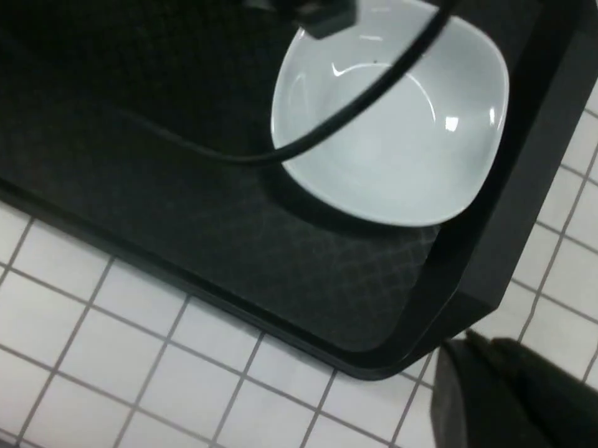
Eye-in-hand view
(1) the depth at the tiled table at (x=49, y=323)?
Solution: 30.8 centimetres
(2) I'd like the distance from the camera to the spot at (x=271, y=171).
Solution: 33.3 centimetres
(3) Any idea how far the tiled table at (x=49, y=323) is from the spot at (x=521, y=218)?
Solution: 27.1 centimetres
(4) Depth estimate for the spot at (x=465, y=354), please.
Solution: 10.2 centimetres
